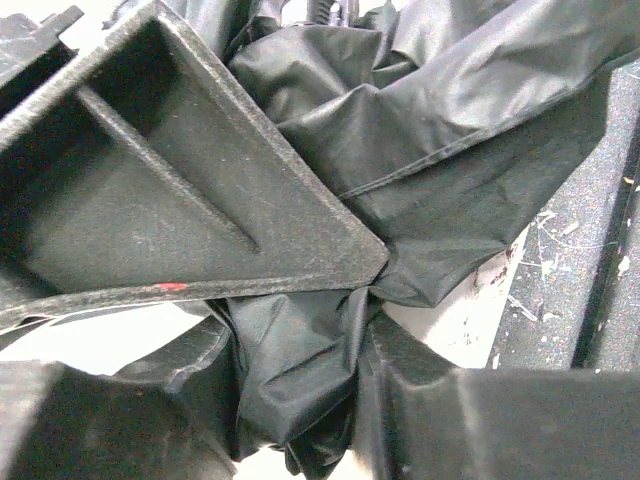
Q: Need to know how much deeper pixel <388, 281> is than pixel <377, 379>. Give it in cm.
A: approx. 4.7 centimeters
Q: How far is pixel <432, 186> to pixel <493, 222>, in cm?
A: approx. 2.2 centimeters
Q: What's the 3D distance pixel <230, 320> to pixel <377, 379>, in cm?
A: approx. 4.8 centimeters
